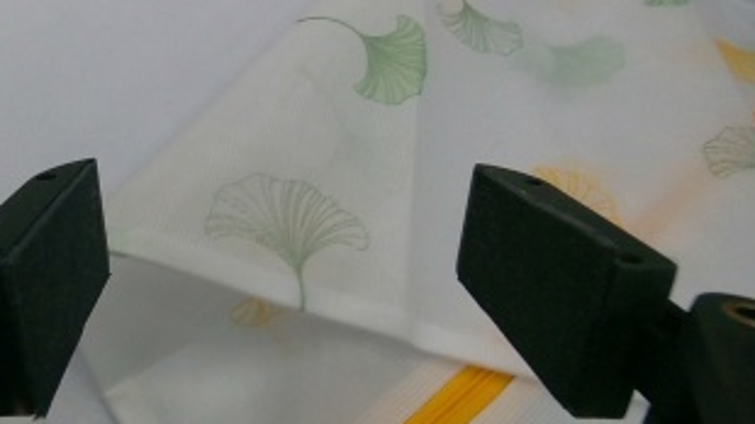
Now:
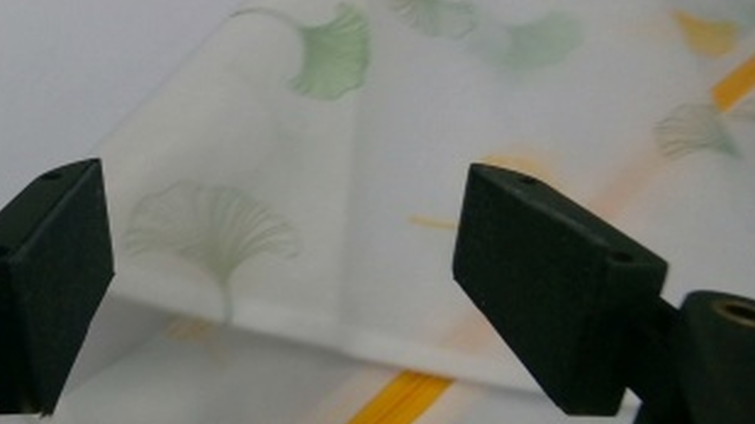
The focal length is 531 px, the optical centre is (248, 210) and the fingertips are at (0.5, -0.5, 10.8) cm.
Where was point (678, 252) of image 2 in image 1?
[732, 267]
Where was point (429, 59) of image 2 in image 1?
[481, 73]
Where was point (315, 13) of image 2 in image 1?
[374, 24]
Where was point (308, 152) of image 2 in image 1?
[373, 152]
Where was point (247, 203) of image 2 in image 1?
[317, 197]
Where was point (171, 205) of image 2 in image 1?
[248, 194]
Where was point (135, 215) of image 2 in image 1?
[216, 201]
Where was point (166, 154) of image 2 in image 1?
[242, 147]
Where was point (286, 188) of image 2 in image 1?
[353, 185]
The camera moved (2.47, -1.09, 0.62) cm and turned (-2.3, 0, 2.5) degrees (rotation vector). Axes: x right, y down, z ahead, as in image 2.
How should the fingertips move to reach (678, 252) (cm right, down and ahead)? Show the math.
Match in image 1: (732, 267)
Lens distortion: small
Without the rotation = (732, 267) rotated by (2.3, 0, -2.5) degrees = (732, 224)
Disparity in x = 732 - 678 = 54 px
Pixels from centre = 732 - 248 = 484 px
Depth = (focal length · move right - pixels from centre · move ahead) / disparity = (531 · 2.47 - 484 · 0.62) / 54 = (1311.57 - 300.08) / 54 = 1011.49 / 54 = 18.7 cm
Right of the camera ≈ 15.3 cm
Down from the camera ≈ 1.5 cm
Offset = (right, down, depth) - fingertips = (15.3, 1.5, 18.7) - (0.5, -0.5, 10.8) = (14.8, 2.0, 7.9) cm
Would the fingertips close on that exact spot? no
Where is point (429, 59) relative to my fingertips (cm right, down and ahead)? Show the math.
Match in image 1: (481, 73)
Lens distortion: small
Without the rotation = (481, 73) rotated by (2.3, 0, -2.5) degrees = (477, 40)
Disparity in x = 477 - 429 = 48 px
Pixels from centre = 477 - 248 = 229 px
Depth = (focal length · move right - pixels from centre · move ahead) / disparity = (531 · 2.47 - 229 · 0.62) / 48 = (1311.57 - 141.98) / 48 = 1169.59 / 48 = 24.4 cm
Right of the camera = (x - centre x) · depth / focal length = (429 - 248) · 24.4 / 531 = 8.3 cm
Down from the camera = (y - centre y) · depth / focal length = (59 - 210) · 24.4 / 531 = -6.9 cm
Offset = (right, down, depth) - fingertips = (8.3, -6.9, 24.4) - (0.5, -0.5, 10.8) = (7.8, -6.4, 13.6) cm
Would the fingertips close on that exact spot? no
